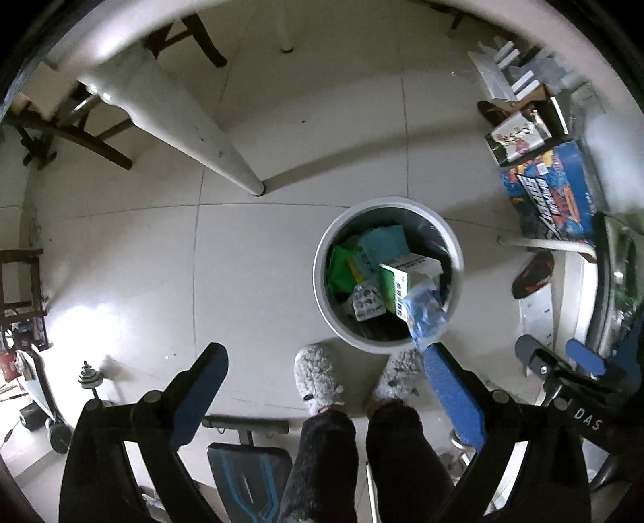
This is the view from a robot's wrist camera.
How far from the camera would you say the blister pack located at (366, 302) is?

436 mm

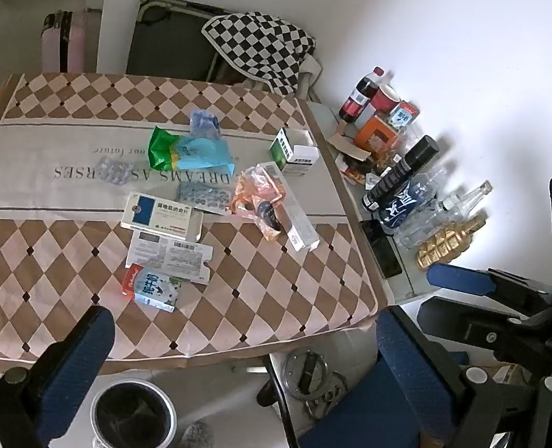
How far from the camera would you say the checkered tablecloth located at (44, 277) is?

454 mm

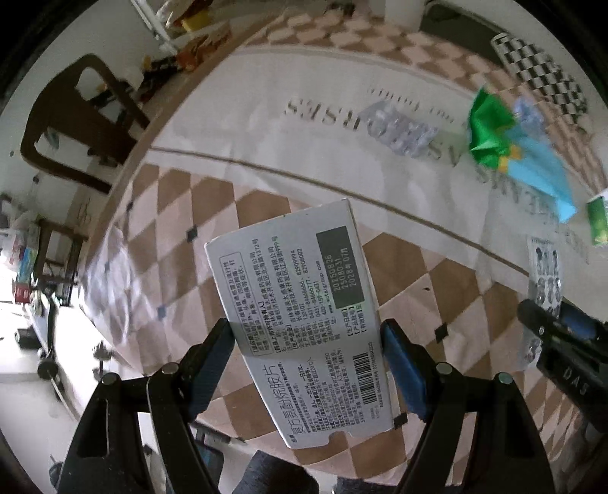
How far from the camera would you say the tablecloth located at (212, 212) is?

202 mm

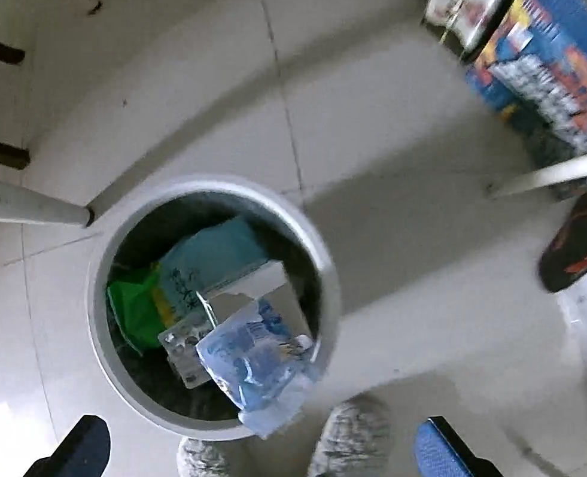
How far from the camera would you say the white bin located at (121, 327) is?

358 mm

